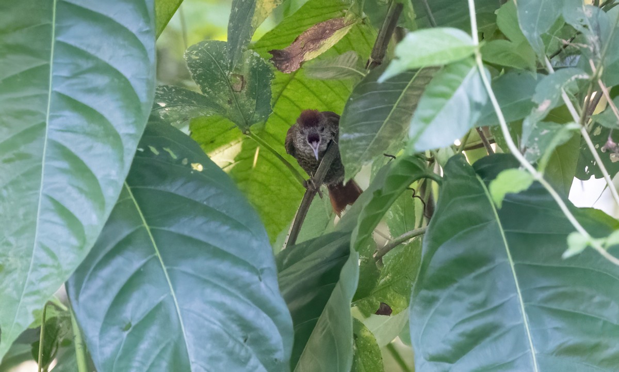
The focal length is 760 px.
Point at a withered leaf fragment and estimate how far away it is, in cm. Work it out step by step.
Pixel: (310, 44)
Endpoints: (275, 65), (353, 22)
Size in the image = √((353 − 275)² + (65 − 22)²) = 89 px
Actual size ≈ 8.1 cm
Distance from the camera = focal length × actual size ÷ size in the image = 760 × 8.1 ÷ 89 = 69.2 cm
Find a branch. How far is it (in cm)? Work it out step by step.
Pixel: (312, 192)
Endpoints: (284, 248), (334, 142)
Size in the image = √((334 − 284)² + (248 − 142)²) = 117 px
Actual size ≈ 11.6 cm
Distance from the camera = focal length × actual size ÷ size in the image = 760 × 11.6 ÷ 117 = 75.4 cm
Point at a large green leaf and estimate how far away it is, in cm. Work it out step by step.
Pixel: (220, 89)
Endpoints: (157, 93), (269, 83)
Size in the image = √((269 − 157)² + (93 − 83)²) = 112 px
Actual size ≈ 10.7 cm
Distance from the camera = focal length × actual size ÷ size in the image = 760 × 10.7 ÷ 112 = 72.6 cm
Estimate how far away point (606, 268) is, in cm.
54.2
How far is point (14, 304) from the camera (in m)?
0.487
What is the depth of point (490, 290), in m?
0.542
